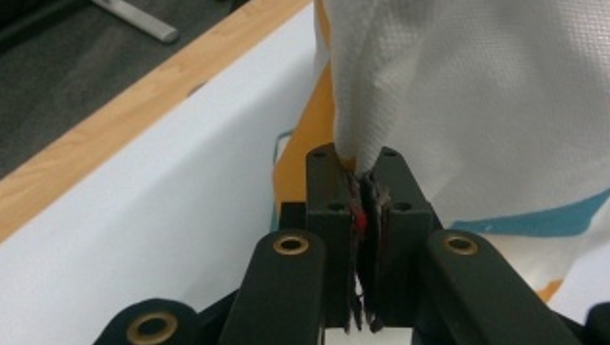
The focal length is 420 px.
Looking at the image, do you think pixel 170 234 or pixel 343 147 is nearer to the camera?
pixel 343 147

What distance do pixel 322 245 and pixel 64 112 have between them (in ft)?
4.77

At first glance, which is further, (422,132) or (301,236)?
(422,132)

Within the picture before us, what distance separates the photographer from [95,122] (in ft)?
1.36

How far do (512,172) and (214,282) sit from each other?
0.697ft

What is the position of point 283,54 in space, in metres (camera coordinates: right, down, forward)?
(-0.022, -0.123, 0.436)

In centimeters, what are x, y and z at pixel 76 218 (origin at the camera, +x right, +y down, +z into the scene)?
(-17.9, 3.6, 32.7)

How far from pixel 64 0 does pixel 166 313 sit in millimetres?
2033

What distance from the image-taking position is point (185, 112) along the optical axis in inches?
15.38

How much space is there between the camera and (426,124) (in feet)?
0.41

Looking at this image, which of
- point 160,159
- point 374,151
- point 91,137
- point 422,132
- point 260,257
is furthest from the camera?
point 91,137

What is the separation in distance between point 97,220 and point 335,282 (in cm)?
29.6

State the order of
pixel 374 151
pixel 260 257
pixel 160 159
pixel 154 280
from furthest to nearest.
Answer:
pixel 160 159 → pixel 154 280 → pixel 374 151 → pixel 260 257

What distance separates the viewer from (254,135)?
1.211 feet

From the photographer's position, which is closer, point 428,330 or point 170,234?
point 428,330

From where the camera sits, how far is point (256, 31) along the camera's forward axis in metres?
0.49

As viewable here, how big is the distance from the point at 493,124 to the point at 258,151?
25.2 centimetres

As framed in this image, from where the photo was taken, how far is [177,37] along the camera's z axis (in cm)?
150.0

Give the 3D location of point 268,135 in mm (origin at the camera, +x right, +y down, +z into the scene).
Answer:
(-32, -32, 368)

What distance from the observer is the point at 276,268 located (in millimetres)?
68

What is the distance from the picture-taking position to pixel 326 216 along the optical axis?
81mm

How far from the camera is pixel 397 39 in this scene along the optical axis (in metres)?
0.08
